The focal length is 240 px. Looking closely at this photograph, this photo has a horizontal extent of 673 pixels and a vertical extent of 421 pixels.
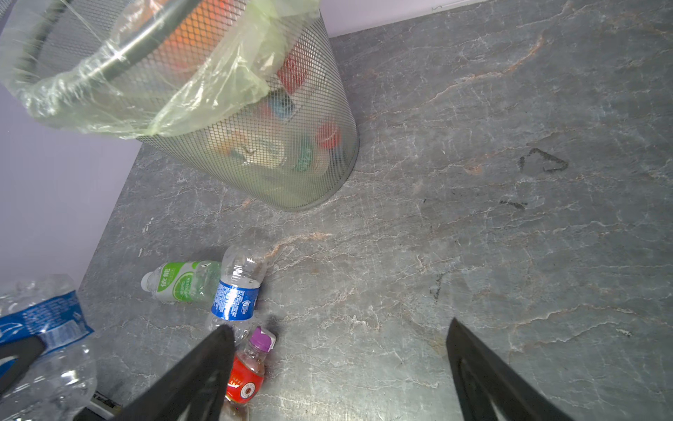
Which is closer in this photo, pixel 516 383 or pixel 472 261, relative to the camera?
pixel 516 383

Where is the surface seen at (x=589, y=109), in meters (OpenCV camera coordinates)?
(0.316, -0.111, 0.299)

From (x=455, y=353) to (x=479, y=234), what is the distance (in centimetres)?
24.7

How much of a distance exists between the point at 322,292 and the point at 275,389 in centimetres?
13.2

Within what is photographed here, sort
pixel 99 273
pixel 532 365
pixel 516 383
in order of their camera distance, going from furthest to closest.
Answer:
pixel 99 273
pixel 532 365
pixel 516 383

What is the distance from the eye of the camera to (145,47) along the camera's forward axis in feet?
0.425

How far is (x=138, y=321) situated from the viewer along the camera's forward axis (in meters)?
0.440

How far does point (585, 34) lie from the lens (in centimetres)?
33.1

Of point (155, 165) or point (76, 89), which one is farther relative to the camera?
point (155, 165)

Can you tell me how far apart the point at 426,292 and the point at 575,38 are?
396 mm

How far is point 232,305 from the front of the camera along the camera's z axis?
1.049ft

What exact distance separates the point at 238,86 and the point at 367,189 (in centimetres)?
23.9

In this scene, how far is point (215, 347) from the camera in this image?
0.298 ft

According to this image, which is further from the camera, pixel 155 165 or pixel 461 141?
pixel 155 165

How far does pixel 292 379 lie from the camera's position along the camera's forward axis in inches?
12.33

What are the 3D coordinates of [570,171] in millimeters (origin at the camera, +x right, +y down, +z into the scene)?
(277, -36, 284)

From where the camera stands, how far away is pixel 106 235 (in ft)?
1.848

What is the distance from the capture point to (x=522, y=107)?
0.328 m

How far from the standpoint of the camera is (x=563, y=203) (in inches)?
10.84

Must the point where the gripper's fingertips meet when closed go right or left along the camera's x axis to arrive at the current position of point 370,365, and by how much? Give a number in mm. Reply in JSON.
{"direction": "right", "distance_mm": 38}

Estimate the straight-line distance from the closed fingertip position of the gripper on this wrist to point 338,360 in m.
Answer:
0.249

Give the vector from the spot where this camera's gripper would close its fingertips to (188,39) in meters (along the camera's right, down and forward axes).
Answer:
(-0.087, -0.139, 0.042)

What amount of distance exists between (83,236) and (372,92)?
713 mm

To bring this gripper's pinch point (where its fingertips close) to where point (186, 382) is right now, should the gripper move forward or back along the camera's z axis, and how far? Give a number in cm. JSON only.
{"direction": "back", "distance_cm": 2.1}

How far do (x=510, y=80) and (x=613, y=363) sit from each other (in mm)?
334

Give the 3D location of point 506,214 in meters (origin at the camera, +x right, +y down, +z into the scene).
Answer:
(0.205, 0.014, 0.291)

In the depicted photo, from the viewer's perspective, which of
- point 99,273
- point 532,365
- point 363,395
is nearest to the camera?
point 532,365
